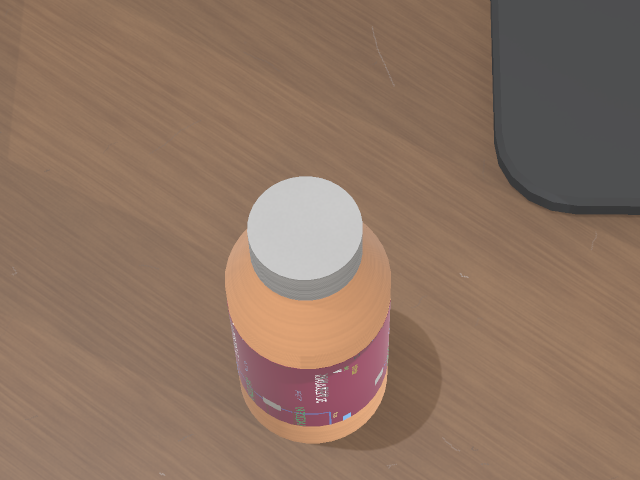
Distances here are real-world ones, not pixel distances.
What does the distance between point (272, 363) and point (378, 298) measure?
3.5 cm

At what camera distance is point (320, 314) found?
0.49m

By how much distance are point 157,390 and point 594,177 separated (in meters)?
0.15

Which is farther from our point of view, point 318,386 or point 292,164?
point 292,164

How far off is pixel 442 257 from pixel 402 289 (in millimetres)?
17

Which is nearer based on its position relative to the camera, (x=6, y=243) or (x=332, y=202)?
(x=332, y=202)

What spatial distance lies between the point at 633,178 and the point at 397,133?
78 millimetres

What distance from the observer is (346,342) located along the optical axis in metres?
0.49

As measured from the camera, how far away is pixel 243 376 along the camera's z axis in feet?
1.77

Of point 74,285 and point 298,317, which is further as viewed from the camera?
point 74,285

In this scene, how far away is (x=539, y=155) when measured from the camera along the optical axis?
0.59 metres

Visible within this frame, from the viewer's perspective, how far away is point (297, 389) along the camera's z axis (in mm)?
518

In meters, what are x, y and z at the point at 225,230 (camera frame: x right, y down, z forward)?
(-0.030, -0.003, 0.590)

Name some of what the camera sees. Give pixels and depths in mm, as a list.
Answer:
- bottle [309, 312]: 485 mm

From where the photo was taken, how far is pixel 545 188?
58.3cm

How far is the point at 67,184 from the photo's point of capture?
0.60 metres

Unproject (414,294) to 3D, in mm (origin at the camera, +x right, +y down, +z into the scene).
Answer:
(30, 17, 579)

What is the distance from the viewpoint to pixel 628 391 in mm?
564
